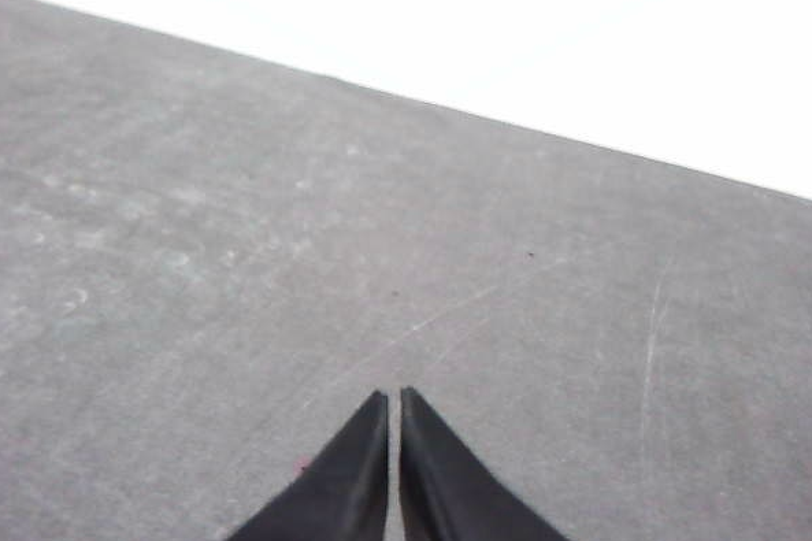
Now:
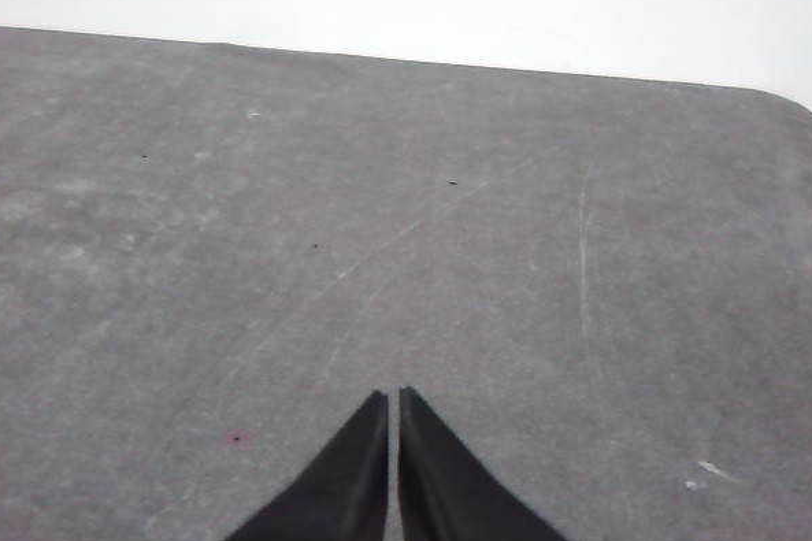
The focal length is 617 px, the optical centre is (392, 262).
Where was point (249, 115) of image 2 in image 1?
[349, 152]
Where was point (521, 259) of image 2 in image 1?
[588, 344]
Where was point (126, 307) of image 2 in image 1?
[220, 321]
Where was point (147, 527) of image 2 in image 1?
[216, 536]
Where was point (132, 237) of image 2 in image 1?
[232, 254]
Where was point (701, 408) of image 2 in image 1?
[746, 533]
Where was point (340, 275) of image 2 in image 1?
[414, 327]
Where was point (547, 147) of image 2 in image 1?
[627, 233]
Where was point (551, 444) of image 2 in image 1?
[594, 538]
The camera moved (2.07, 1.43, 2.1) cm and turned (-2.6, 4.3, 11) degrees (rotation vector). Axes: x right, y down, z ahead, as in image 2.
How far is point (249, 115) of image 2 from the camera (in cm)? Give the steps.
Same point in image 1: (349, 152)
Lens distortion: small
Corrected for the turn = (349, 152) rotated by (2.6, -4.3, -11) degrees = (278, 137)
Shift in x = 278 - 249 = 29 px
Pixels from centre = 278 - 392 = -114 px
Depth = (focal length · move right - pixels from centre · move ahead) / shift = (617 · 2.07 - (-114) · 2.1) / 29 = (1277.19 - (-239.4)) / 29 = 1516.59 / 29 = 52.3 cm
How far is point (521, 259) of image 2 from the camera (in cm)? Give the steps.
Same point in image 1: (588, 344)
Lens distortion: small
Corrected for the turn = (588, 344) rotated by (2.6, -4.3, -11) degrees = (547, 281)
Shift in x = 547 - 521 = 26 px
Pixels from centre = 547 - 392 = 155 px
Depth = (focal length · move right - pixels from centre · move ahead) / shift = (617 · 2.07 - 155 · 2.1) / 26 = (1277.19 - 325.5) / 26 = 951.69 / 26 = 36.6 cm
